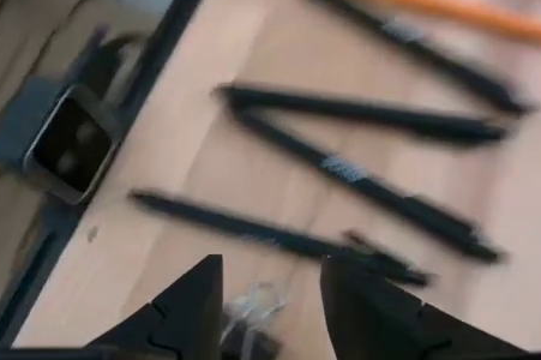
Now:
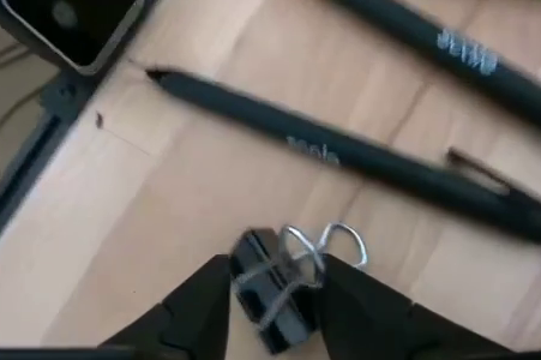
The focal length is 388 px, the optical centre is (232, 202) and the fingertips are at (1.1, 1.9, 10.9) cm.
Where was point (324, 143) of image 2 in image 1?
[267, 234]
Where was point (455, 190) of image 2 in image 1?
[353, 258]
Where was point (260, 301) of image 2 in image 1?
[236, 353]
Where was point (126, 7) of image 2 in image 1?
[106, 152]
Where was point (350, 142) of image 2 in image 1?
[284, 232]
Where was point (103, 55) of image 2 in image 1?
[91, 186]
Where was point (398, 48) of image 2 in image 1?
[303, 165]
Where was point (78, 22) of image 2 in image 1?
[75, 167]
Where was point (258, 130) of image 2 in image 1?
[218, 228]
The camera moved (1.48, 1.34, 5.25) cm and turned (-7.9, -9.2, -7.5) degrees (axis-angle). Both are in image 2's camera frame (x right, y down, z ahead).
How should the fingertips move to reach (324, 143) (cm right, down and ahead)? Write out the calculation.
In image 1: (267, 234)
Lens distortion: small
Without the rotation = (267, 234) rotated by (7.9, 9.2, 7.5) degrees = (330, 189)
Disparity in y = 189 − 143 = 46 px
Pixels from centre = 189 − 202 = -13 px
Depth = (focal length × move down − pixels from centre × move ahead) / disparity = (388 × 1.34 − (-13) × 5.25) / 46 = (519.92 − (-68.25)) / 46 = 588.17 / 46 = 12.8 cm
Right of the camera = (x − centre x) × depth / focal length = (324 − 232) × 12.8 / 388 = 3.0 cm
Down from the camera = (y − centre y) × depth / focal length = (143 − 202) × 12.8 / 388 = -1.9 cm
From the fingertips = (right, down, depth) − fingertips = (3.0, -1.9, 12.8) − (1.1, 1.9, 10.9) = (1.9, -3.8, 1.9) cm
Would closing now pinch that exact spot? no
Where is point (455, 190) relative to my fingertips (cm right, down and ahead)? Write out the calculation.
In image 1: (353, 258)
Lens distortion: small
Without the rotation = (353, 258) rotated by (7.9, 9.2, 7.5) degrees = (418, 226)
Disparity in x = 418 − 455 = -37 px
Pixels from centre = 418 − 232 = 186 px
Depth = (focal length × move right − pixels from centre × move ahead) / disparity = (388 × 1.48 − 186 × 5.25) / (-37) = (574.24 − 976.5) / (-37) = -402.26 / (-37) = 10.9 cm
Right of the camera = (x − centre x) × depth / focal length = (455 − 232) × 10.9 / 388 = 6.3 cm
Down from the camera = (y − centre y) × depth / focal length = (190 − 202) × 10.9 / 388 = -0.3 cm
From the fingertips = (right, down, depth) − fingertips = (6.3, -0.3, 10.9) − (1.1, 1.9, 10.9) = (5.2, -2.2, 0.0) cm
Would closing now pinch that exact spot? no
